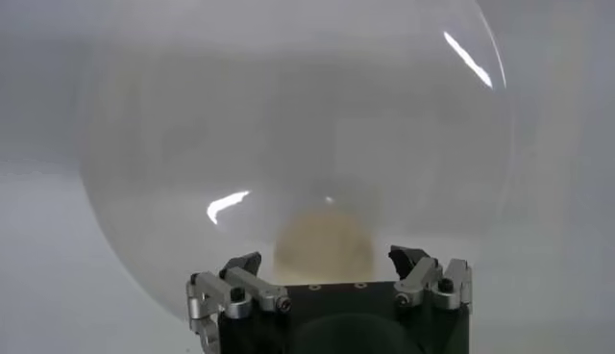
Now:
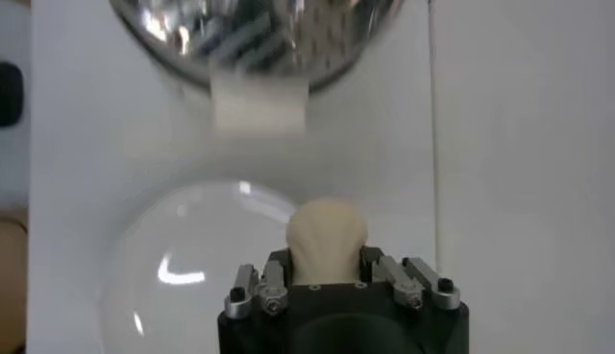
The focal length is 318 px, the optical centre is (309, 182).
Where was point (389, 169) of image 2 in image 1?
out of view
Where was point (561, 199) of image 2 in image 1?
out of view
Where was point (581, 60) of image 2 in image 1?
out of view
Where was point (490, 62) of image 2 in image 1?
out of view
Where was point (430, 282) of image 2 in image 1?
on the gripper
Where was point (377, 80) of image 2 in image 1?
out of view
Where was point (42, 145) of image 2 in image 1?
out of view
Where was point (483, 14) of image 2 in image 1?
out of view
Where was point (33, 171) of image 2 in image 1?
out of view
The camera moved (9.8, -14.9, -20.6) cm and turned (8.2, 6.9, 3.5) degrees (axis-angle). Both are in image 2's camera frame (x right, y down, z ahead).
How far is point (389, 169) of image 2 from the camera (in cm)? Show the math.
Same point in image 1: out of view, so can't triangulate
Estimated depth ≈ 53.8 cm
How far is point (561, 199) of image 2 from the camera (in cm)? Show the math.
Same point in image 1: out of view, so can't triangulate
Estimated depth ≈ 63.9 cm
